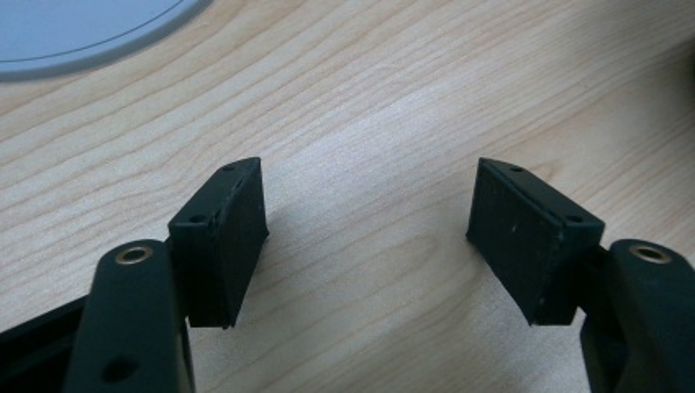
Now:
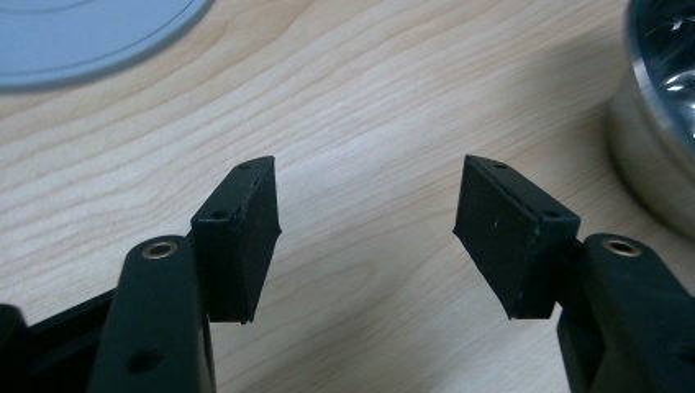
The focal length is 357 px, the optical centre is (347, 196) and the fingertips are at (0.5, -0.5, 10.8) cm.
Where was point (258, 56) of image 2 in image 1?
[285, 23]
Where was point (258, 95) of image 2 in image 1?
[287, 63]
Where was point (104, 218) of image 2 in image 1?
[129, 202]
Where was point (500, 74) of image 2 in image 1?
[557, 21]
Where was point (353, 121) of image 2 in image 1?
[395, 83]
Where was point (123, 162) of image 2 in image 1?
[148, 141]
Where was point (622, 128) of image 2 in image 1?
out of view
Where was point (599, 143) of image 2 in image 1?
[686, 87]
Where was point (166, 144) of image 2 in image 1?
[192, 121]
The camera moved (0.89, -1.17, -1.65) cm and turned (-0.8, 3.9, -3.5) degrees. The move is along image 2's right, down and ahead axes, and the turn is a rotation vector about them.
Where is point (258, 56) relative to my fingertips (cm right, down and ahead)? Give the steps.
Match in image 1: (285, 23)
Lens distortion: small
With the camera's turn undone = (285, 23) rotated by (0.8, -3.9, 3.5) degrees = (270, 10)
Disparity in y = 10 - 56 = -46 px
Pixels from centre = 10 - 196 = -186 px
Depth = (focal length · move down - pixels from centre · move ahead) / disparity = (357 · (-1.17) - (-186) · (-1.65)) / (-46) = (-417.69 - 306.9) / (-46) = -724.59 / (-46) = 15.8 cm
Right of the camera = (x - centre x) · depth / focal length = (258 - 347) · 15.8 / 357 = -3.9 cm
Down from the camera = (y - centre y) · depth / focal length = (56 - 196) · 15.8 / 357 = -6.2 cm
From the fingertips = (right, down, depth) - fingertips = (-3.9, -6.2, 15.8) - (0.5, -0.5, 10.8) = (-4.4, -5.7, 5.0) cm
Would closing now pinch that exact spot? no
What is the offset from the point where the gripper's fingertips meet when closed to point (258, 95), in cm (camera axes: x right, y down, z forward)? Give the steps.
Match in image 1: (287, 63)
Lens distortion: small
With the camera's turn undone = (287, 63) rotated by (0.8, -3.9, 3.5) degrees = (270, 51)
Disparity in y = 51 - 95 = -44 px
Pixels from centre = 51 - 196 = -145 px
Depth = (focal length · move down - pixels from centre · move ahead) / disparity = (357 · (-1.17) - (-145) · (-1.65)) / (-44) = (-417.69 - 239.25) / (-44) = -656.94 / (-44) = 14.9 cm
Right of the camera = (x - centre x) · depth / focal length = (258 - 347) · 14.9 / 357 = -3.7 cm
Down from the camera = (y - centre y) · depth / focal length = (95 - 196) · 14.9 / 357 = -4.2 cm
From the fingertips = (right, down, depth) - fingertips = (-3.7, -4.2, 14.9) - (0.5, -0.5, 10.8) = (-4.2, -3.7, 4.1) cm
Would closing now pinch that exact spot? no
